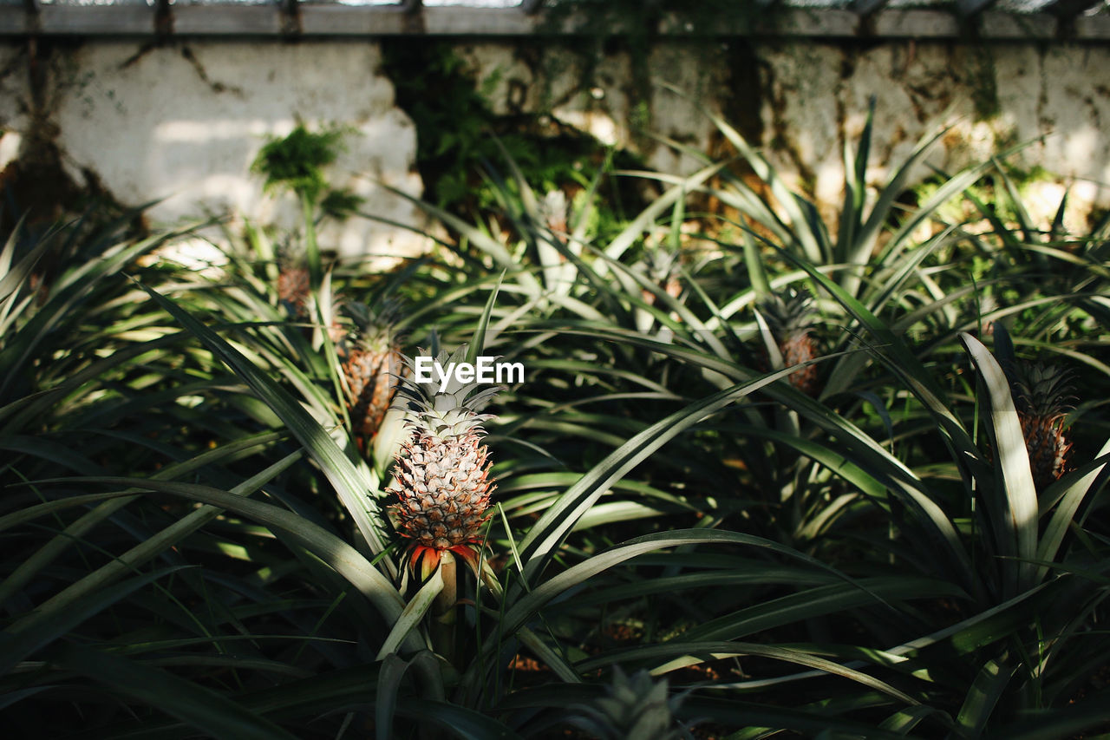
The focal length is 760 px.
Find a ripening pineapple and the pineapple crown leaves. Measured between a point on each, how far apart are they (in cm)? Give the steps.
Ripening pineapple: pixel (442, 470), depth: about 77.7 cm
Pineapple crown leaves: pixel (444, 402), depth: about 78.6 cm
Offset in the image plane: about 7.0 cm
Depth offset = 78.6 - 77.7 = 0.9 cm
Distance = sqrt(offset in the image plane^2 + depth offset^2) = sqrt(7.0^2 + 0.9^2) = 7.1 cm
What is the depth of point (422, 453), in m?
0.787
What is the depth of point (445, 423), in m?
0.787
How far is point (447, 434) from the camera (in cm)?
79.1
